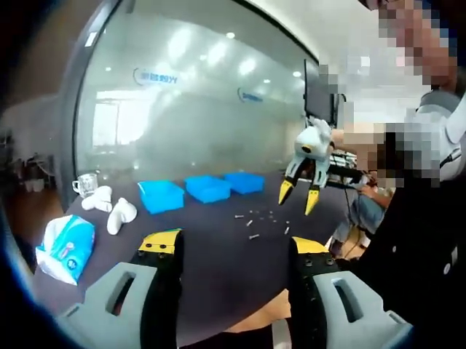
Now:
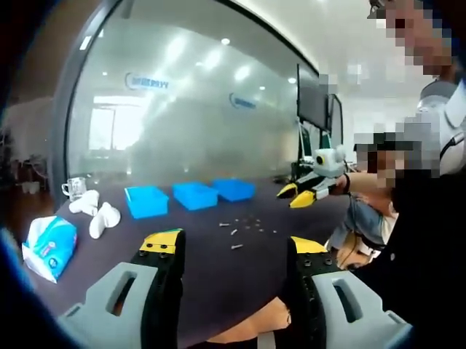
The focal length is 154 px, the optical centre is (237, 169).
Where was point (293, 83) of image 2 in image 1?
[298, 77]
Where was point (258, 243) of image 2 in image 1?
[272, 234]
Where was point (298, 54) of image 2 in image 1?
[304, 49]
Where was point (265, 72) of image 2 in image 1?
[270, 65]
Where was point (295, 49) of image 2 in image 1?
[301, 44]
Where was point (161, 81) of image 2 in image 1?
[170, 76]
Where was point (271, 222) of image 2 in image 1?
[283, 213]
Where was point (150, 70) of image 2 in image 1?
[156, 65]
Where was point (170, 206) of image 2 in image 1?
[186, 200]
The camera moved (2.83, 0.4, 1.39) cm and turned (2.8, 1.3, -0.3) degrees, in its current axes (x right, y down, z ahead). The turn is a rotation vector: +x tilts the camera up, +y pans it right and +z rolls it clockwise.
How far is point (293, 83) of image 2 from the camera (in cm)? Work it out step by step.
In image 1: (298, 77)
Lens distortion: too large to triangulate
Estimated depth ≈ 138.0 cm
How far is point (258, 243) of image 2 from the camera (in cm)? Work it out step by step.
In image 1: (272, 234)
Lens distortion: too large to triangulate
Estimated depth ≈ 30.0 cm
